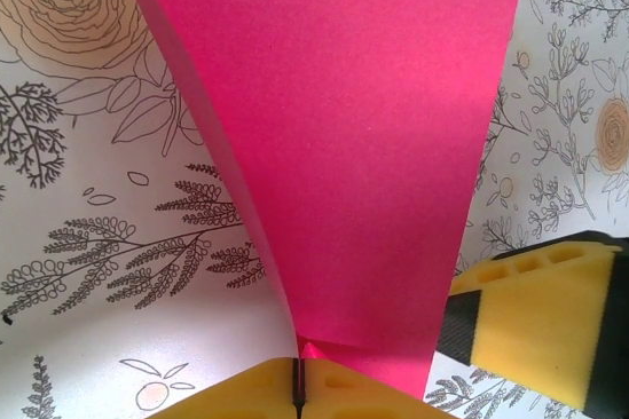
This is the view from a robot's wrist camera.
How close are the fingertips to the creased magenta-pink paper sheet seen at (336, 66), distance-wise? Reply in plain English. The distance separating the creased magenta-pink paper sheet from the fingertips is 0.07 m.
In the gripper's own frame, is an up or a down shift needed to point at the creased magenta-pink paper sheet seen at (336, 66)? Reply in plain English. In the gripper's own frame, the vertical direction toward the creased magenta-pink paper sheet seen at (336, 66) is up.
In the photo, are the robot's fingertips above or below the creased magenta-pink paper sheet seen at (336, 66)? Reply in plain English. In the photo, the robot's fingertips are below the creased magenta-pink paper sheet seen at (336, 66).
